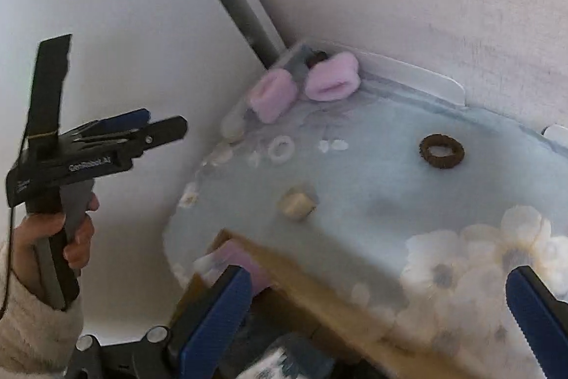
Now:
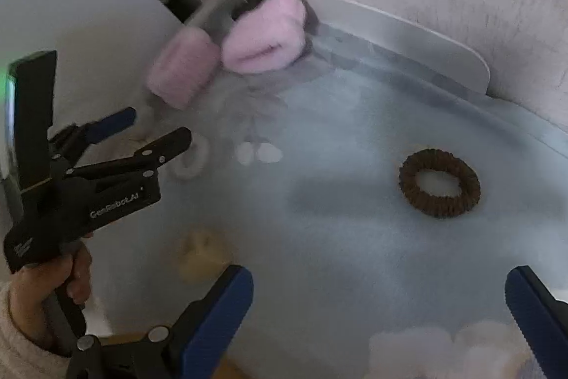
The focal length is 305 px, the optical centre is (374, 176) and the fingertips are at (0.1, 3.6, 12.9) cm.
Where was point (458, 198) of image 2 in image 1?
[451, 156]
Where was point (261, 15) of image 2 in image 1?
[331, 64]
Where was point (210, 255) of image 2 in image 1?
[300, 201]
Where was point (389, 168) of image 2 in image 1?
[413, 146]
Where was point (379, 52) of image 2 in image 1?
[404, 88]
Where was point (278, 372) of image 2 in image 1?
[344, 276]
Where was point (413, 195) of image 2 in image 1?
[427, 158]
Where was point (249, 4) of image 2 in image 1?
[318, 57]
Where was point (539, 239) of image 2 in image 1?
[504, 178]
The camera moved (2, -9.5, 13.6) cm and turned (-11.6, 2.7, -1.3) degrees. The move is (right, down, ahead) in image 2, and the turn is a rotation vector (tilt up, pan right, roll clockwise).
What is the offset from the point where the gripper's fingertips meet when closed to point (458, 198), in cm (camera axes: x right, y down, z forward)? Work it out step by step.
Same point in image 1: (451, 156)
Lens distortion: small
Corrected for the turn = (451, 156) rotated by (11.6, -2.7, 1.3) degrees = (439, 95)
Disparity in y = 95 - 198 = -103 px
Pixels from centre = 95 - 176 = -81 px
Depth = (focal length · move down - pixels from centre · move ahead) / disparity = (305 · (-9.5) - (-81) · 13.6) / (-103) = (-2897.5 - (-1101.6)) / (-103) = -1795.9 / (-103) = 17.4 cm
Right of the camera = (x - centre x) · depth / focal length = (458 - 374) · 17.4 / 305 = 4.8 cm
Down from the camera = (y - centre y) · depth / focal length = (198 - 176) · 17.4 / 305 = 1.3 cm
From the fingertips = (right, down, depth) - fingertips = (4.8, 1.3, 17.4) - (0.1, 3.6, 12.9) = (4.7, -2.3, 4.5) cm
Between the fingers? no
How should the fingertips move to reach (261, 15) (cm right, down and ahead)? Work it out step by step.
Same point in image 1: (331, 64)
Lens distortion: too large to triangulate
Depth ≈ 20.8 cm
Right of the camera ≈ -9.1 cm
Down from the camera ≈ -13.0 cm
From the fingertips = (right, down, depth) - fingertips = (-9.1, -13.0, 20.8) - (0.1, 3.6, 12.9) = (-9.2, -16.6, 7.9) cm
Between the fingers? no
